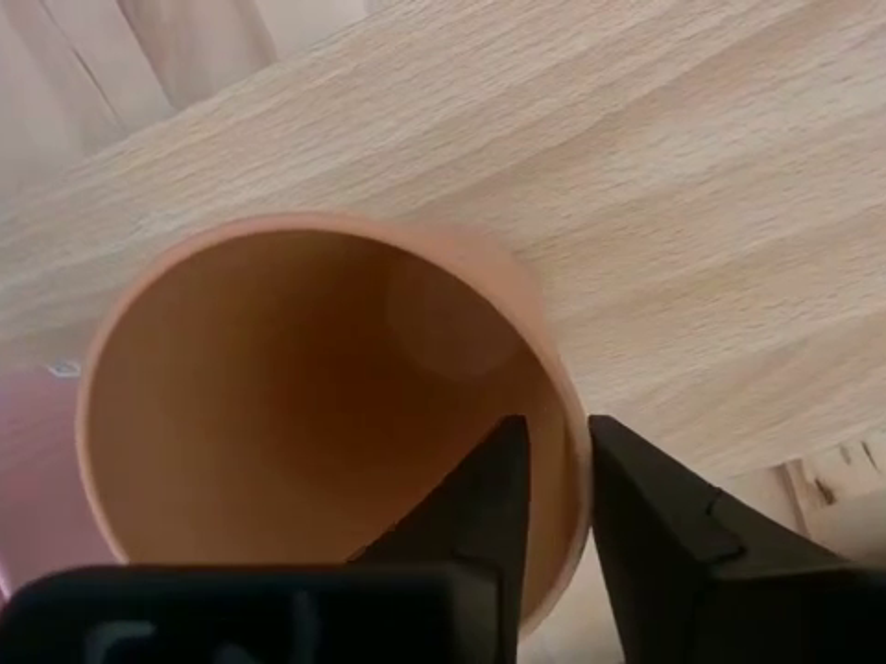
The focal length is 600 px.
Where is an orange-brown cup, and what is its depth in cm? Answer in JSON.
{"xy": [322, 347], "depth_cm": 16.9}
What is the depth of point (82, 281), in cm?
22.3
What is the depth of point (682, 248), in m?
0.203
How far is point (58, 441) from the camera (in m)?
0.155
